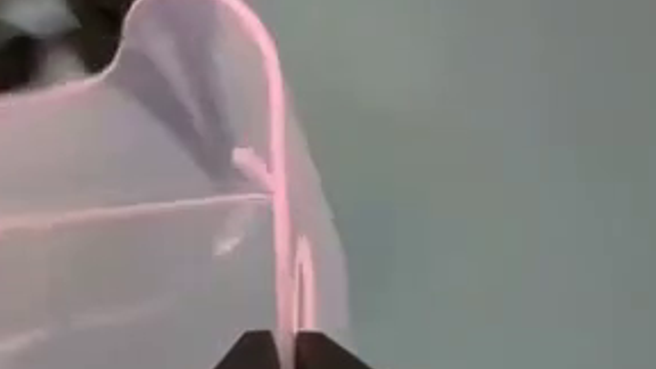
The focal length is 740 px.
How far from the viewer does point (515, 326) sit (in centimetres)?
35.8

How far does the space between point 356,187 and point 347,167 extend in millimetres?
15

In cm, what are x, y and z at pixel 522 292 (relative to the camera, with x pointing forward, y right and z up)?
(36.6, 9.1, -5.2)

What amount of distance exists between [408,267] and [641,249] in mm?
106

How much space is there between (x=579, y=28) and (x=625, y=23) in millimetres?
22

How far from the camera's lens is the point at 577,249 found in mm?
371

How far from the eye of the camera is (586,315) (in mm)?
355

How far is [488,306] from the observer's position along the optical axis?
1.198 ft

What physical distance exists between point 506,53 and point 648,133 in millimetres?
86

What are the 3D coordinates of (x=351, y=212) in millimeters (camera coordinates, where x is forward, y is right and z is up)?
(404, 11, -16)

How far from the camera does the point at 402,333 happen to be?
36.6 centimetres

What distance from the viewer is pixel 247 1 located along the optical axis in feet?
1.633

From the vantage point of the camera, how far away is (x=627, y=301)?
0.355m

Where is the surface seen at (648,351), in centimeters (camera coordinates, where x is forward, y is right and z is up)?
(34.3, 13.9, -7.4)

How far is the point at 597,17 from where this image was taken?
435 millimetres

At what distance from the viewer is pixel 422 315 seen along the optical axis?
36.9 centimetres

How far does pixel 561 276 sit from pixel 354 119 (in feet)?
0.465
